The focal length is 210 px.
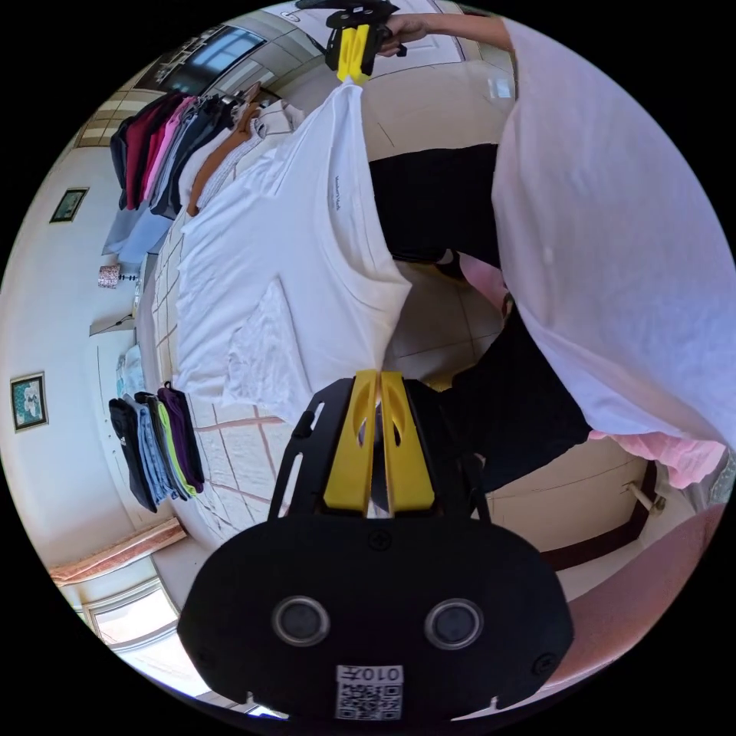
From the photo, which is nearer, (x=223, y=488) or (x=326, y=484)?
(x=326, y=484)

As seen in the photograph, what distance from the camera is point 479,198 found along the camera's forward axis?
0.712ft

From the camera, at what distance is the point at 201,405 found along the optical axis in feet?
1.647

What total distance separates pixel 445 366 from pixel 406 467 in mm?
785

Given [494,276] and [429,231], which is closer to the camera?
[429,231]

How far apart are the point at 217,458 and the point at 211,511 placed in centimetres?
42.4

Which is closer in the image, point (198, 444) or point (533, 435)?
point (533, 435)

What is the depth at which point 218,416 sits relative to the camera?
0.451m

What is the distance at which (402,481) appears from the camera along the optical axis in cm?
6.8

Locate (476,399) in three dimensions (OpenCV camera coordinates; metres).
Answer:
(0.154, 0.035, 0.290)

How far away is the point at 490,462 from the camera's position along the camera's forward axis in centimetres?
26.1

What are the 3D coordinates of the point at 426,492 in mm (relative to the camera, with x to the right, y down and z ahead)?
(18, 39, 63)

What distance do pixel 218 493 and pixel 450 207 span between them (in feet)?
3.104

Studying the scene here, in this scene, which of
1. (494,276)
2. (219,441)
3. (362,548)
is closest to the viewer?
(362,548)

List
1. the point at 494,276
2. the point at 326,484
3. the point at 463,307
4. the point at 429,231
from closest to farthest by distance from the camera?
1. the point at 326,484
2. the point at 429,231
3. the point at 494,276
4. the point at 463,307

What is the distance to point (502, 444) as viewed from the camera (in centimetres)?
25.0

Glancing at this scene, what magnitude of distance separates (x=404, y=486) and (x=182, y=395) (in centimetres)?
82.7

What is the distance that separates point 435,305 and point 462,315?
113mm

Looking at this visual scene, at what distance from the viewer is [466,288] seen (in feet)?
2.354

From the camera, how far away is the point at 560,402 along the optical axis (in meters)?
0.202

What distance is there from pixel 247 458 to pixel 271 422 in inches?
6.01

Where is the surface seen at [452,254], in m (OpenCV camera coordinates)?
(0.246, -0.361, 0.560)

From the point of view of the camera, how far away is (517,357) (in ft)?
0.826
